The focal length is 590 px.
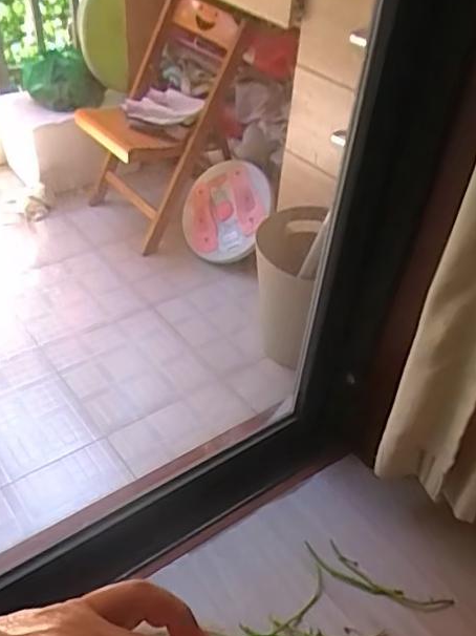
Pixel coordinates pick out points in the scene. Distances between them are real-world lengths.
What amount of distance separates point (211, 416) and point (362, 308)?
40.3cm

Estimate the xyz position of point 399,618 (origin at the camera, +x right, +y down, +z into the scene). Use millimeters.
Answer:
(247, 457, 861)

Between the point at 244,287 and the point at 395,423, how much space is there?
73.3 cm

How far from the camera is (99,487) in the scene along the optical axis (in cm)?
107.4

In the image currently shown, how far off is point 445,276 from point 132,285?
959 mm

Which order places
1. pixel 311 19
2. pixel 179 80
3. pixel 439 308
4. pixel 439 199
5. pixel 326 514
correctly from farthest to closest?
pixel 179 80
pixel 311 19
pixel 326 514
pixel 439 199
pixel 439 308

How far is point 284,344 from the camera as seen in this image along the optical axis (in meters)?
1.342

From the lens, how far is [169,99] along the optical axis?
5.702 ft

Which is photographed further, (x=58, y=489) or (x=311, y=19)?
(x=311, y=19)

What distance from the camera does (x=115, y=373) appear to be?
1.298 m

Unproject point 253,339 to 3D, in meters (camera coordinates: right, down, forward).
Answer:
(0.036, 0.054, 1.426)

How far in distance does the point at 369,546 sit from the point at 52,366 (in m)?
0.772

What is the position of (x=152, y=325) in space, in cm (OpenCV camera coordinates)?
(-21.2, 2.1, 144.8)

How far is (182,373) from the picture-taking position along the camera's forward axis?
1.308m

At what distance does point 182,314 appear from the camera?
1.484 meters

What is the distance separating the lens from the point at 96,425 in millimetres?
1198

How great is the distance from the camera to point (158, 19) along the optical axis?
1829 mm

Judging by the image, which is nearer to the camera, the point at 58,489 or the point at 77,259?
the point at 58,489

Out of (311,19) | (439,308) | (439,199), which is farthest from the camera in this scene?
(311,19)

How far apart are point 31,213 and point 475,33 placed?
4.602 feet

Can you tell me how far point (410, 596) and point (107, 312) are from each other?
0.936m

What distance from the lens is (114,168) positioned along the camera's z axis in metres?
1.771

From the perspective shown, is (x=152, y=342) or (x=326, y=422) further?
(x=152, y=342)
